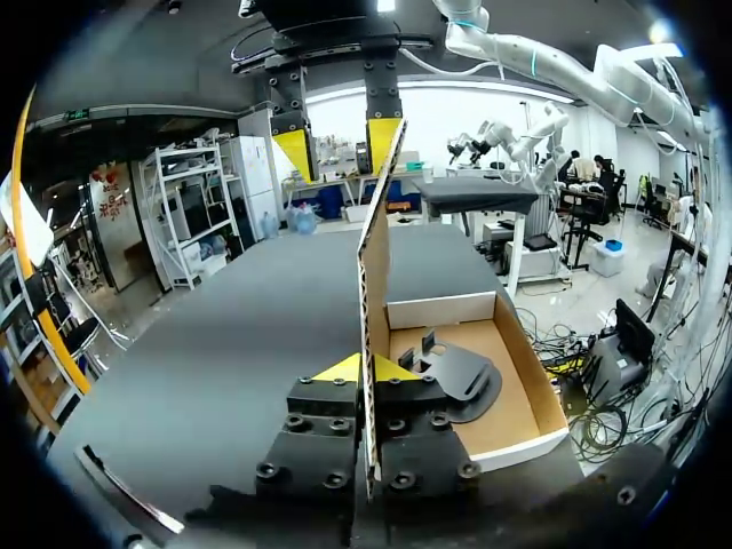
Operator: 600 mm — is the surface at (480,278) closer than that to the camera? Format: JSON
Robot: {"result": true}
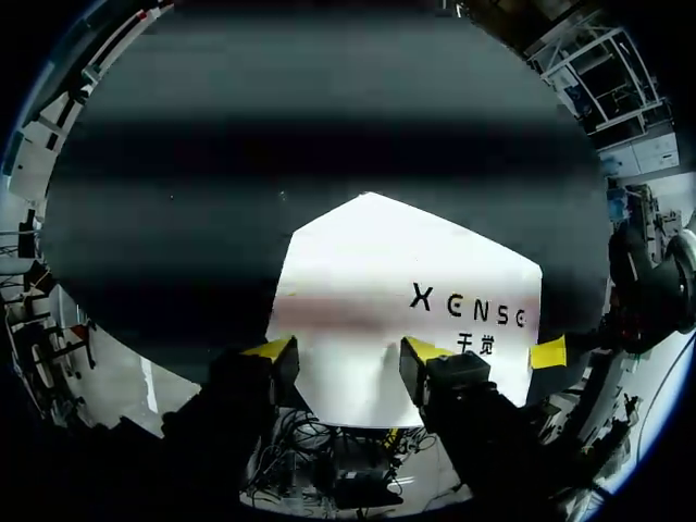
Operator: 300 mm — is the surface at (178,162) closer than that to the camera? Format: JSON
Robot: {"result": true}
